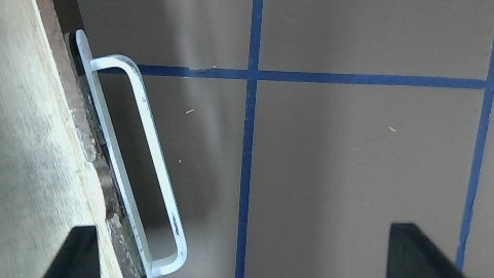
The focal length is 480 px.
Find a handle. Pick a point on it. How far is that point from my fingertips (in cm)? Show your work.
Where the fingertips would meet: at (242, 233), depth: about 15.9 cm
Handle: at (172, 263), depth: about 35.6 cm
Ahead = object depth - fingertip depth = 35.6 - 15.9 = 19.7 cm
Right of the fingertips: about -3.8 cm
Down from the fingertips: about 7.0 cm
Total distance = sqrt(ahead^2 + right^2 + down^2) = sqrt(19.7^2 + (-3.8)^2 + 7.0^2) = 21.2 cm
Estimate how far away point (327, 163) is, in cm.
49.2
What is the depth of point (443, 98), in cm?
47.8
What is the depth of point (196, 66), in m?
0.469
